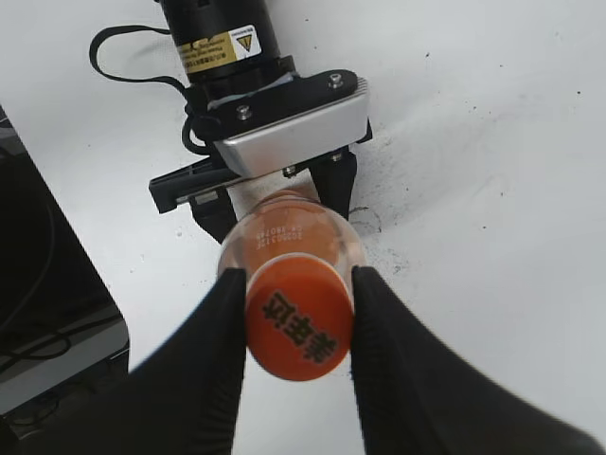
Q: From the camera, how far is the round orange plastic cap @ (300, 321) (metres)?
A: I'd estimate 0.112 meters.
